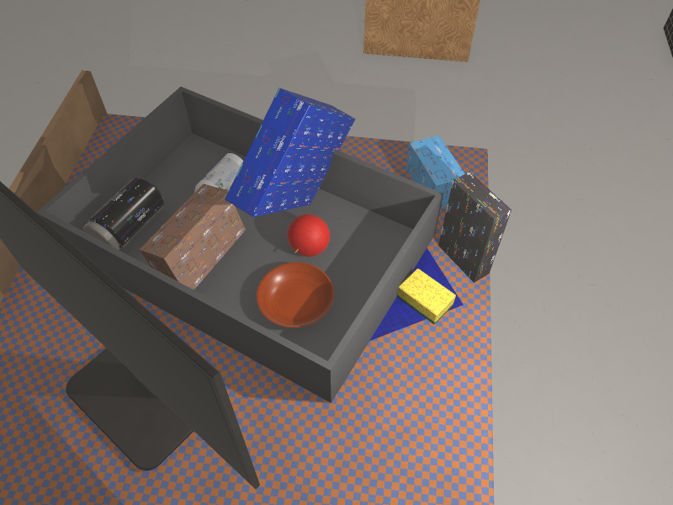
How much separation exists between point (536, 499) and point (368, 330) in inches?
38.57

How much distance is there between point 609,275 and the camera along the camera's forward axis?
208.9 centimetres

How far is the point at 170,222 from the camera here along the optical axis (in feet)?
3.513

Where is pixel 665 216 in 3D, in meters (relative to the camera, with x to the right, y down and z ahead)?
(1.217, -0.132, 2.246)

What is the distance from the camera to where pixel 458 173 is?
1.180 meters

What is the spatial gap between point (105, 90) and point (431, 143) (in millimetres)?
1956

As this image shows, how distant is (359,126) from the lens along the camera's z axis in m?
2.541

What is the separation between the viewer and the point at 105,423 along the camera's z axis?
0.950 m

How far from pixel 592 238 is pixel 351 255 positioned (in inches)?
53.83

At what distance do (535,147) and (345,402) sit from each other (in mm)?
1810

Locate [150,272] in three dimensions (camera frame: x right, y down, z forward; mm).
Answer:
(-304, 32, 988)

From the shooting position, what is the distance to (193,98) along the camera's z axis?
4.122ft

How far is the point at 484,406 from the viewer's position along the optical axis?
3.203 feet

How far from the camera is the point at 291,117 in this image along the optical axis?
0.896 m

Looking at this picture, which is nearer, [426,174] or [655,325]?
[426,174]

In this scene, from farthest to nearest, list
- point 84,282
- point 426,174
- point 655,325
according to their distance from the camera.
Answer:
point 655,325 → point 426,174 → point 84,282

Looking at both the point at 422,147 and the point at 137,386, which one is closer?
the point at 137,386
